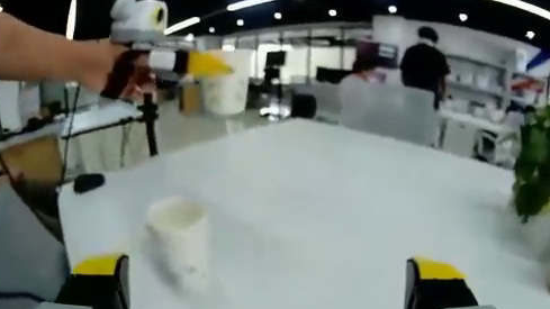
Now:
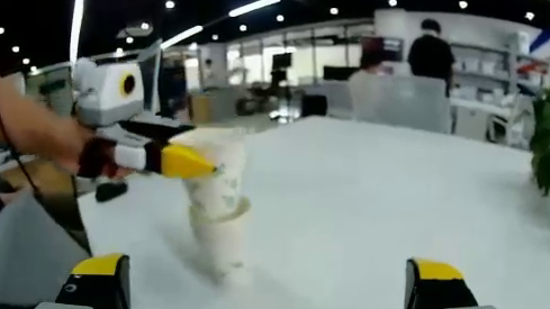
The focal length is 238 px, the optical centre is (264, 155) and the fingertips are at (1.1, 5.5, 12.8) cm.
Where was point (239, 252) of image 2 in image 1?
[194, 256]
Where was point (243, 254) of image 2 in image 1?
[200, 259]
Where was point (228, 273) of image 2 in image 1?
[183, 277]
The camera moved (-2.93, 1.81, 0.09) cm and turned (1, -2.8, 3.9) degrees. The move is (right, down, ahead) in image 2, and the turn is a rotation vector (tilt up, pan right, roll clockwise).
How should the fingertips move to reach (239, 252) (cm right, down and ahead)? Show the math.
Same point in image 1: (194, 256)
Lens distortion: too large to triangulate
Estimated depth ≈ 25.1 cm
Right of the camera ≈ -2.8 cm
Down from the camera ≈ 10.8 cm
Offset = (right, down, depth) - fingertips = (-2.8, 10.8, 25.1) - (1.1, 5.5, 12.8) = (-3.9, 5.3, 12.3) cm
Would closing now pinch that exact spot? no
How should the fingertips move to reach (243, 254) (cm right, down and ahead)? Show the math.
Same point in image 1: (200, 259)
Lens distortion: too large to triangulate
Estimated depth ≈ 26.0 cm
Right of the camera ≈ -2.4 cm
Down from the camera ≈ 11.5 cm
Offset = (right, down, depth) - fingertips = (-2.4, 11.5, 26.0) - (1.1, 5.5, 12.8) = (-3.5, 6.0, 13.2) cm
Would closing now pinch that exact spot? no
